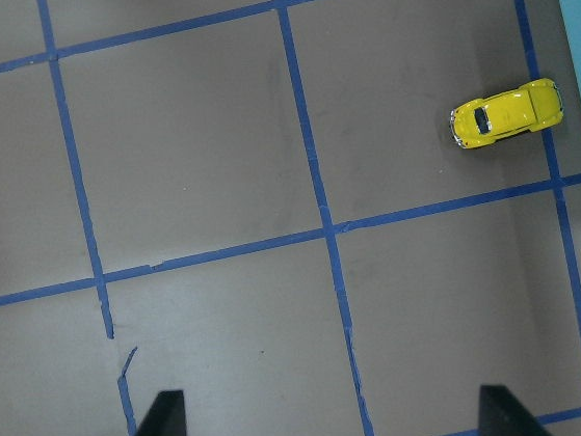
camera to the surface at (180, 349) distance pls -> about 51.1 cm
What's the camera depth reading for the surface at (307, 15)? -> about 49.5 cm
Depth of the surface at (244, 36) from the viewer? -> about 49.8 cm
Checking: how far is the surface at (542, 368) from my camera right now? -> about 49.8 cm
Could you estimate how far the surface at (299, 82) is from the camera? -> about 49.7 cm
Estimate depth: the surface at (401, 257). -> about 50.0 cm
